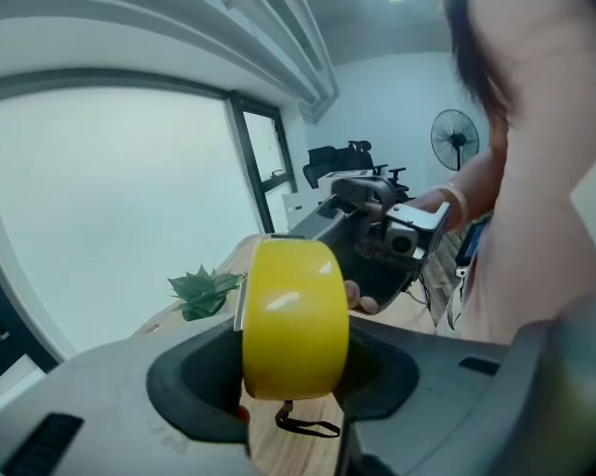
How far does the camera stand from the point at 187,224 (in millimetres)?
891

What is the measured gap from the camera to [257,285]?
0.236 feet

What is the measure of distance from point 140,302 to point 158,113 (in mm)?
997

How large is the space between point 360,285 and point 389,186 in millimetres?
103

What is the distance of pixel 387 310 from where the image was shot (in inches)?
14.15

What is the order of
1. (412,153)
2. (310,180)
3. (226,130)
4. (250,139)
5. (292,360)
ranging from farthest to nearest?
1. (412,153)
2. (310,180)
3. (250,139)
4. (226,130)
5. (292,360)

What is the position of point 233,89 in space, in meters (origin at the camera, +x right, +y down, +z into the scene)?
(-0.473, -1.160, 1.040)

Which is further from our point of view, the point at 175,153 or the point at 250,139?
the point at 250,139

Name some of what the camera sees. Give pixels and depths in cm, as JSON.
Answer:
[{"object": "case", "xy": [296, 317], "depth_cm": 6.7}]

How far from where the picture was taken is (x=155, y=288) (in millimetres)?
695

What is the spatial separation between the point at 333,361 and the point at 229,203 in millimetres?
1307

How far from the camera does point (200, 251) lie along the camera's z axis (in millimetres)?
979

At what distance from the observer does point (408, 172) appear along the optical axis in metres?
2.44

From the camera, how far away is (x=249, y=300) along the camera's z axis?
69mm

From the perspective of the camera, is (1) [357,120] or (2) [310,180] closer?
(2) [310,180]

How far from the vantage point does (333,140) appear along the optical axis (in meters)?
2.56

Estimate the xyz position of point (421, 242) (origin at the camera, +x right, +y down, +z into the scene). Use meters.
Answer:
(0.114, 0.005, 0.147)

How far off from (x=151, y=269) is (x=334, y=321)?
0.96 m
